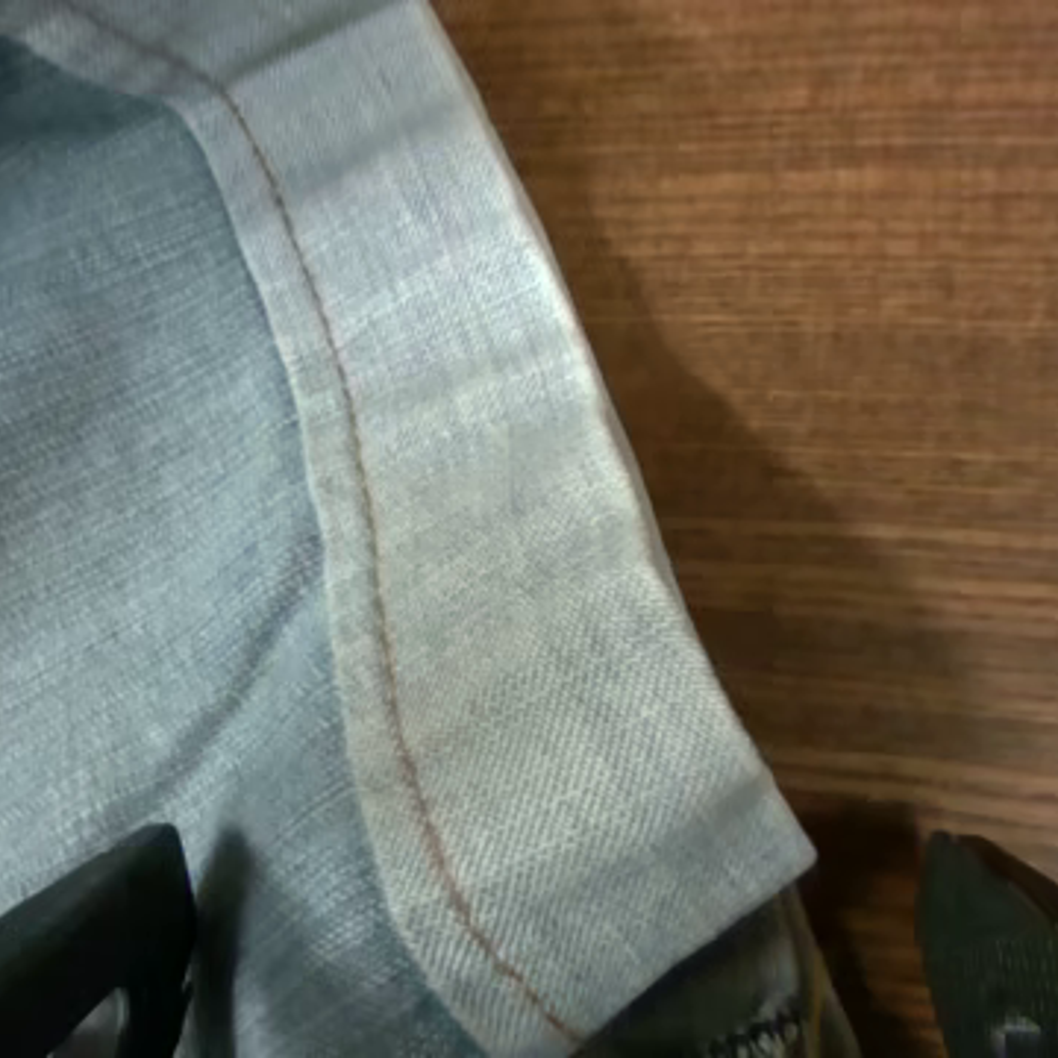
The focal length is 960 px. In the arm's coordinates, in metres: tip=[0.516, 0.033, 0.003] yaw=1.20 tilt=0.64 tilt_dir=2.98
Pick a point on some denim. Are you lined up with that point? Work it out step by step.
Denim: pixel (151, 533)
Where the gripper would land if it went straight down: (574, 875)
Gap right in the image ≈ -0.053 m
Gap up in the image ≈ 0.036 m
Image right, in the arm's axes = (cos(yaw), sin(yaw)) = (cos(1.20), sin(1.20)) = (0.362, 0.932)
Image up, in the arm's axes = (-sin(yaw), cos(yaw)) = (-0.932, 0.362)
Move = gap right * image right + gap up * image up = -0.053 * (0.362, 0.932) + 0.036 * (-0.932, 0.362) = (-0.053, -0.036) m
New position = tip + move = (0.516, 0.033) + (-0.053, -0.036) = (0.463, -0.003) m
Length of the move = sqrt((-0.053)^2 + (-0.036)^2) = 0.064 m
Lined up (within 0.02 m)? 0.064 >= 0.02, so no
